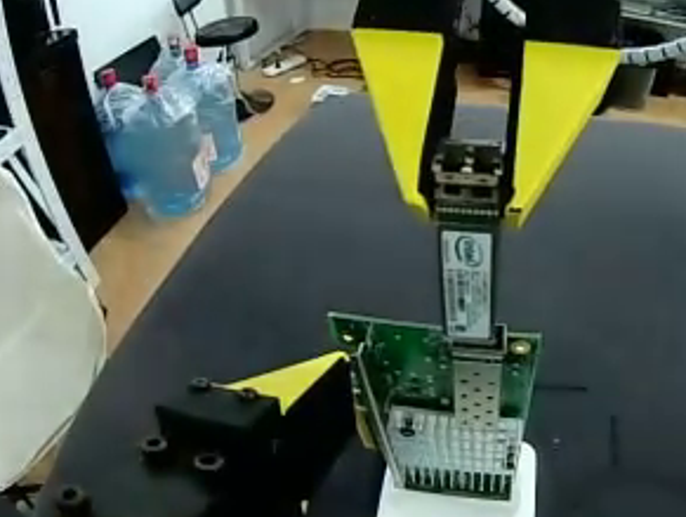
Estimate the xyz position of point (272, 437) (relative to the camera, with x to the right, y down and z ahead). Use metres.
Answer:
(-0.015, 0.031, 0.085)

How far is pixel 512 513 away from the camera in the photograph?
0.225m

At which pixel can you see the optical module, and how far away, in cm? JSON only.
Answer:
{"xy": [467, 277], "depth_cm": 12.3}

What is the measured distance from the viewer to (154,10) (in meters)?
2.107

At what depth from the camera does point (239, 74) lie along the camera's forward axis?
276.4 cm

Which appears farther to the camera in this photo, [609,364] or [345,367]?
[609,364]

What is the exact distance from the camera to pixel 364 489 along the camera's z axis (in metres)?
0.258

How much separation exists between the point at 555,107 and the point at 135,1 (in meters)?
2.432

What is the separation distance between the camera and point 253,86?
8.662ft

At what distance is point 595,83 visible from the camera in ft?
0.345

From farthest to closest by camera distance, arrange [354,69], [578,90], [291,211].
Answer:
[354,69] → [291,211] → [578,90]

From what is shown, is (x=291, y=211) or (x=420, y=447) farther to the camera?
(x=291, y=211)

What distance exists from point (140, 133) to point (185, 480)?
1.774 meters

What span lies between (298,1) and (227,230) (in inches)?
123.80

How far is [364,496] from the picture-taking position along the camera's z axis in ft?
0.838

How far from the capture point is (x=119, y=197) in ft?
5.992

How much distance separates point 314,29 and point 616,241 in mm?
3276

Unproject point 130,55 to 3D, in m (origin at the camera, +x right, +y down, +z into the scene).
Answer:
(-1.068, -0.847, 2.053)
